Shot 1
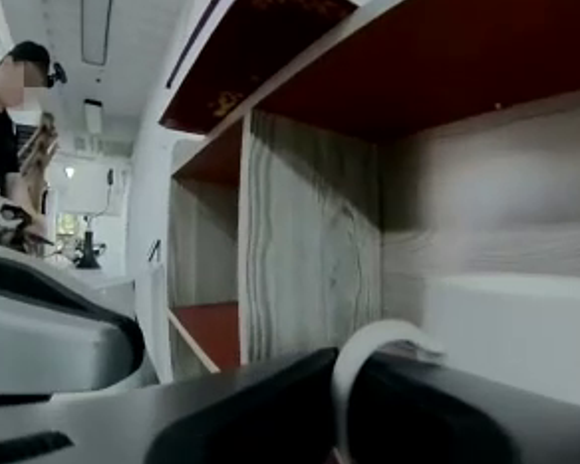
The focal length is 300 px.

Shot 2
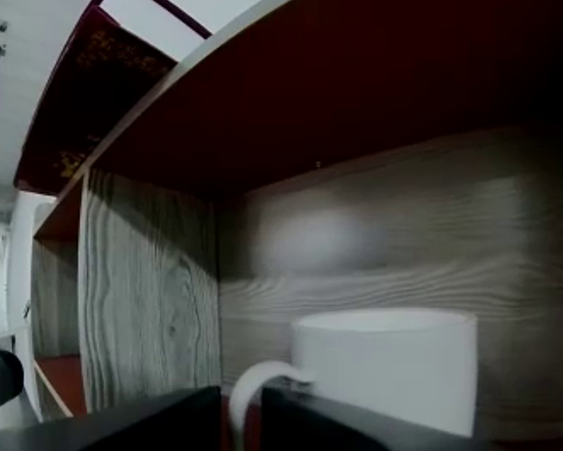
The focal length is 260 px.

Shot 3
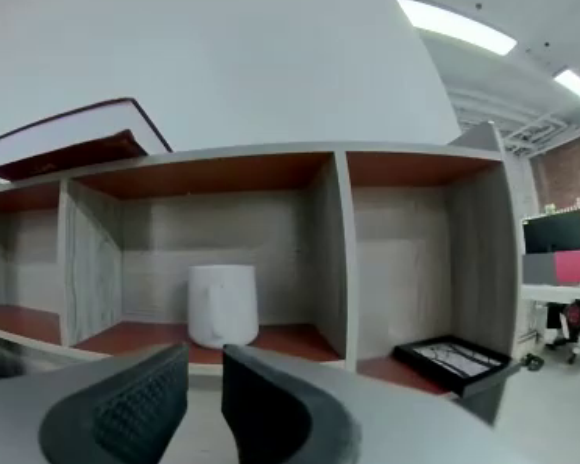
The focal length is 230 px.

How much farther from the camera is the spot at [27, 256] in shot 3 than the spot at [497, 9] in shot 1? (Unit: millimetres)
182

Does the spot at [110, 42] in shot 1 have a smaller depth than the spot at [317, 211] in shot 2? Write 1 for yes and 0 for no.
0

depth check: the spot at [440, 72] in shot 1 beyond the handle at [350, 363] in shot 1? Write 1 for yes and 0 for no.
1

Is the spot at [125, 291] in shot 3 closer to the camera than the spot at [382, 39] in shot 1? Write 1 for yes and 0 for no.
0

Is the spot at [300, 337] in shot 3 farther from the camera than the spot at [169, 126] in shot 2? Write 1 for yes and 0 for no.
1

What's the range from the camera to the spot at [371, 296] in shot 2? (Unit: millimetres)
173

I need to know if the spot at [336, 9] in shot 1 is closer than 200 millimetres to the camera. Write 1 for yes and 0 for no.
1

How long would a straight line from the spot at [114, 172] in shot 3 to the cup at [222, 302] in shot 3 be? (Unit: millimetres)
186

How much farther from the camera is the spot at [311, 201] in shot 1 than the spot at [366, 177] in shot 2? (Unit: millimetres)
37

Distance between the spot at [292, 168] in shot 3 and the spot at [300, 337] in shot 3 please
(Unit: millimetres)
203

